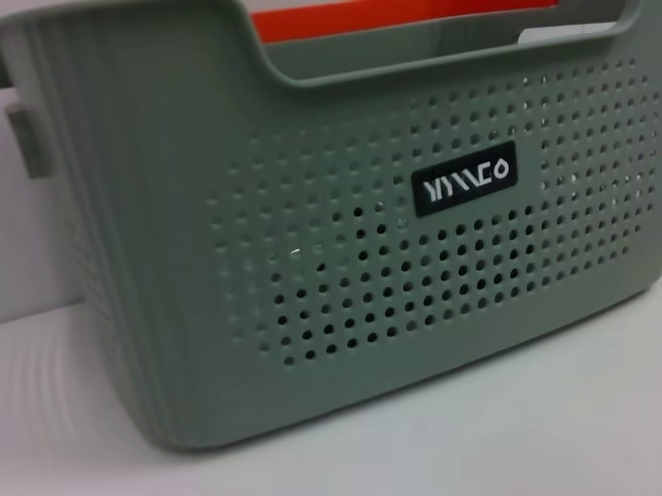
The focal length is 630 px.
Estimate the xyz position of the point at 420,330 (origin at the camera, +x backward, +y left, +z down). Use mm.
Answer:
(-304, -46, 38)

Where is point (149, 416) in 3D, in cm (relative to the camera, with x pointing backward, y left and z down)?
(-28.4, 7.9, 7.4)

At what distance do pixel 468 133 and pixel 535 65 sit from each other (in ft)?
0.149

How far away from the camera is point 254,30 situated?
23.2cm

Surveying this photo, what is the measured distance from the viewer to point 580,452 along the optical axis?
0.863 ft

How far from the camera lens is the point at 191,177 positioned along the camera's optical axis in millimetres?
240

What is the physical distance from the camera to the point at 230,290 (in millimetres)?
261

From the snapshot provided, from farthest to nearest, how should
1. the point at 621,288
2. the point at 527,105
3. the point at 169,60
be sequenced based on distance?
1. the point at 621,288
2. the point at 527,105
3. the point at 169,60

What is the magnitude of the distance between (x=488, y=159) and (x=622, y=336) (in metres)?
0.135

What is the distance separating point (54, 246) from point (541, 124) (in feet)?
1.156

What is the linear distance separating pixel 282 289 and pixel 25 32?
135mm

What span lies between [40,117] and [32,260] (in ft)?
0.831

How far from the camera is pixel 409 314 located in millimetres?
298

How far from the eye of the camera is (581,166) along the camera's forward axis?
1.057 ft

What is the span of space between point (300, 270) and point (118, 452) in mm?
129

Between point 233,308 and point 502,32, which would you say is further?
point 502,32

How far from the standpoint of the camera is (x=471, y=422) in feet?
0.953

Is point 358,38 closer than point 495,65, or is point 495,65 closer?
point 495,65

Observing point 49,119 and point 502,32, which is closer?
point 49,119

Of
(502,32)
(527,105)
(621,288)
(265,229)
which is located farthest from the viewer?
(502,32)

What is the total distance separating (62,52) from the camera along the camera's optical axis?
21.7 centimetres

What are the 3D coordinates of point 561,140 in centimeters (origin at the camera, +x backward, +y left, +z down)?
(-31.4, -11.7, -5.6)

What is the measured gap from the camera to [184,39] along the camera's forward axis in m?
0.223
